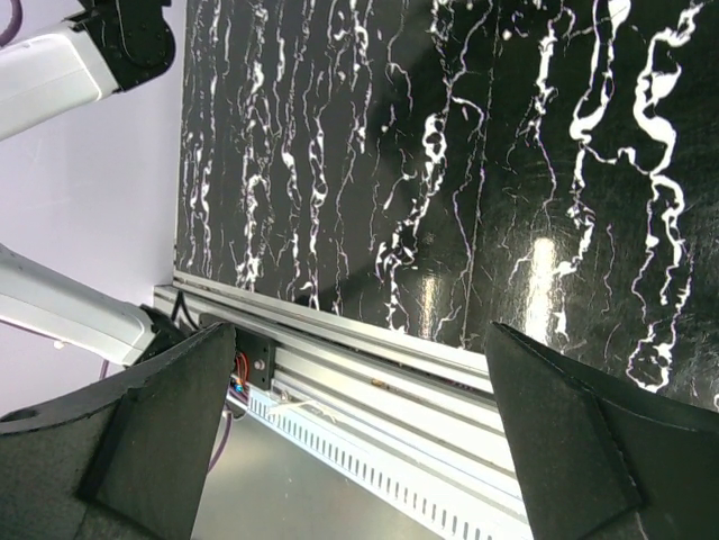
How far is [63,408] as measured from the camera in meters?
0.076

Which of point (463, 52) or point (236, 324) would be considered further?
point (236, 324)

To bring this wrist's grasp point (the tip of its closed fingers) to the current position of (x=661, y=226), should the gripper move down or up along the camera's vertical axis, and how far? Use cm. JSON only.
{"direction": "up", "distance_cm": 5.0}

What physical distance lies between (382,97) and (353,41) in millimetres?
82

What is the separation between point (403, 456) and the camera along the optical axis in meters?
0.421

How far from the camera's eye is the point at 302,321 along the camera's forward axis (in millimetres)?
531

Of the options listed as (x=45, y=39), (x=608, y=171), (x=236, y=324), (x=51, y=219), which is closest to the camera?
(x=608, y=171)

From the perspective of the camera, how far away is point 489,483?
35.9cm

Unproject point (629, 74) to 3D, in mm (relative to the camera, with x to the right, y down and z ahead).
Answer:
(174, -131, 285)

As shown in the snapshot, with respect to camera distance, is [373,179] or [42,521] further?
[373,179]

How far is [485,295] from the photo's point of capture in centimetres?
36.1

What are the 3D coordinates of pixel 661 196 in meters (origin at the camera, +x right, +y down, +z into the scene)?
(0.188, -0.050, 0.275)

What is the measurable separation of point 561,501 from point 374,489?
0.394 metres

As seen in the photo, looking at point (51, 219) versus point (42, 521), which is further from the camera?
point (51, 219)

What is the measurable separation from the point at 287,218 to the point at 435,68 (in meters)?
0.251

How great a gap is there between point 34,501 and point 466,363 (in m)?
0.345

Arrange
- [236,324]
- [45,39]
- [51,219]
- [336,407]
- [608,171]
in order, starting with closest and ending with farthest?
[608,171], [45,39], [336,407], [236,324], [51,219]

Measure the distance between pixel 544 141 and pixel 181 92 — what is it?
664mm

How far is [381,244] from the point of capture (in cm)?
43.9

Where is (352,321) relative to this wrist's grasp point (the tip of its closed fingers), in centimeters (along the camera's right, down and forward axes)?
(-1.1, 3.0, 32.0)

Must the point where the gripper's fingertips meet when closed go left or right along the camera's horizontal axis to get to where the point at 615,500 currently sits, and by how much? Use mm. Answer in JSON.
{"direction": "right", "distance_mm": 44}

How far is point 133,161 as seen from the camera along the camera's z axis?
0.784 metres

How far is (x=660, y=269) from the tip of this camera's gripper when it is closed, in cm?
22.9

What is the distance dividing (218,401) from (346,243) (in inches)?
13.80

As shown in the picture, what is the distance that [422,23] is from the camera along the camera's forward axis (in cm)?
39.9

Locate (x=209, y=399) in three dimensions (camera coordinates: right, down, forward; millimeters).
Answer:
(-44, 35, 124)

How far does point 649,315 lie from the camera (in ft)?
0.920
